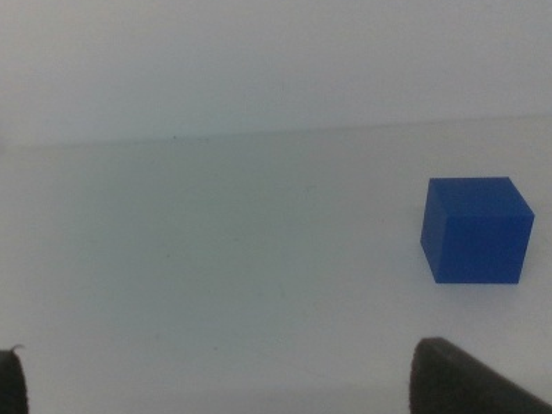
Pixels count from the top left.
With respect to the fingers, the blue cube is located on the right.
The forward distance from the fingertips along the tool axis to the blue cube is 0.256 metres.
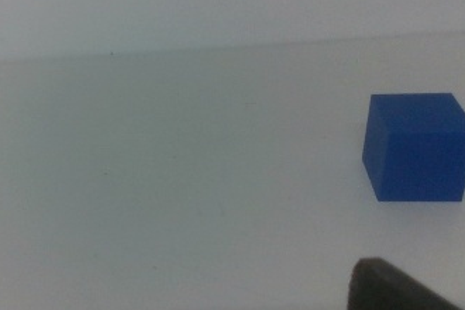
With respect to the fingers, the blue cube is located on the right.
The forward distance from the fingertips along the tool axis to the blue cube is 0.256 metres.
